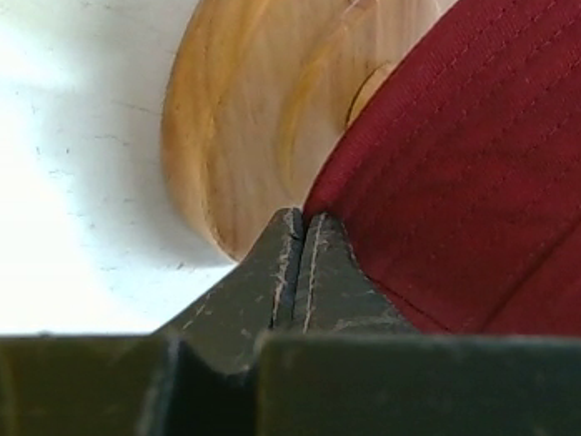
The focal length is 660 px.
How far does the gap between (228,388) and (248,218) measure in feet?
0.583

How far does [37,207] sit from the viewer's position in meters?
0.181

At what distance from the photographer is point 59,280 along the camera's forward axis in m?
0.203

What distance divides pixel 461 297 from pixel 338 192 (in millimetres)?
37

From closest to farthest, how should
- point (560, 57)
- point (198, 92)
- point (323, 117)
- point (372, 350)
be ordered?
point (372, 350) → point (560, 57) → point (198, 92) → point (323, 117)

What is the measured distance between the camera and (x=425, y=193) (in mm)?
145

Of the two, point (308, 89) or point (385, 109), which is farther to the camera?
point (308, 89)

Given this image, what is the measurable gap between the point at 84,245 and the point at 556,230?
0.135 meters

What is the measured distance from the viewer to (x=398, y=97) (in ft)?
0.460

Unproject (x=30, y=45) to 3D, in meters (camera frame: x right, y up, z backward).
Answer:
(-0.060, 0.040, -0.153)

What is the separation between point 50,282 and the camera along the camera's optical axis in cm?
20.1

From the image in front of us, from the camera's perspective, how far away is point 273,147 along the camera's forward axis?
0.212 metres

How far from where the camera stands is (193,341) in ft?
0.259

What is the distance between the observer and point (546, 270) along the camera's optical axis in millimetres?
144

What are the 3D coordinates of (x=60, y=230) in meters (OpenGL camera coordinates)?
(-0.065, -0.003, -0.192)

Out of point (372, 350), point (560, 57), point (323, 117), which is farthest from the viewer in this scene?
point (323, 117)

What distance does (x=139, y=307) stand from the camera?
0.793 ft

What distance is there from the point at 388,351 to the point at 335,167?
0.361ft

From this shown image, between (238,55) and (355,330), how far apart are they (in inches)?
4.66

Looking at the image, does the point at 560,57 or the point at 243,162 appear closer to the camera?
the point at 560,57

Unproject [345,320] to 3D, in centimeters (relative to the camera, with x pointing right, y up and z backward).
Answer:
(0.7, -1.3, -8.5)

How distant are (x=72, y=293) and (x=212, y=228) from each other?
47 millimetres
